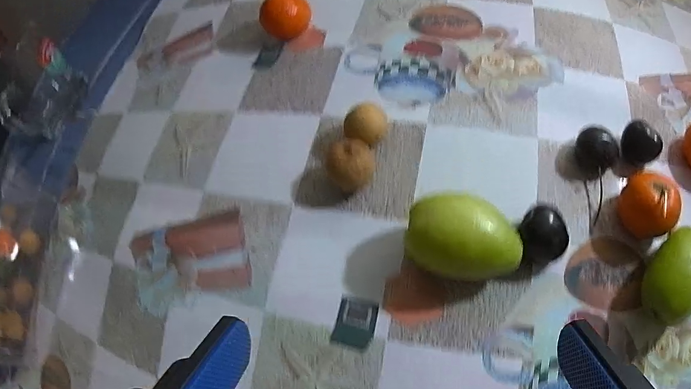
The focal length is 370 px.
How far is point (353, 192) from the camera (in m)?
0.20
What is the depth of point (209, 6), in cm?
29.6
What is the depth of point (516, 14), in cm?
24.5
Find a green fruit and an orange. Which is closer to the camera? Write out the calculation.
Green fruit: at (456, 236), depth ≈ 15.1 cm
Orange: at (285, 12), depth ≈ 23.1 cm
Depths: 15.1 < 23.1
Answer: green fruit
